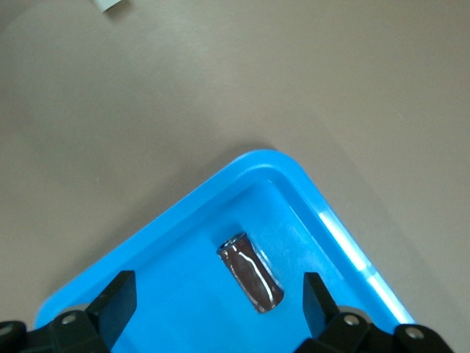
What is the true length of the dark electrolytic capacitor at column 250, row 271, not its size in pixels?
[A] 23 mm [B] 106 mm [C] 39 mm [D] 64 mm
[D] 64 mm

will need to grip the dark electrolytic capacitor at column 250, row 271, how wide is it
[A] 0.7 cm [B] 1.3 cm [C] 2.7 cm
[C] 2.7 cm

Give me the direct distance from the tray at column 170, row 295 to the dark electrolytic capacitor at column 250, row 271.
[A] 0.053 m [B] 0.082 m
[B] 0.082 m

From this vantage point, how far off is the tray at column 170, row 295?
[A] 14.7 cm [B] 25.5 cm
[B] 25.5 cm

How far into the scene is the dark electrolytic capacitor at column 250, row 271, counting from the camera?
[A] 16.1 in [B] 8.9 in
[B] 8.9 in

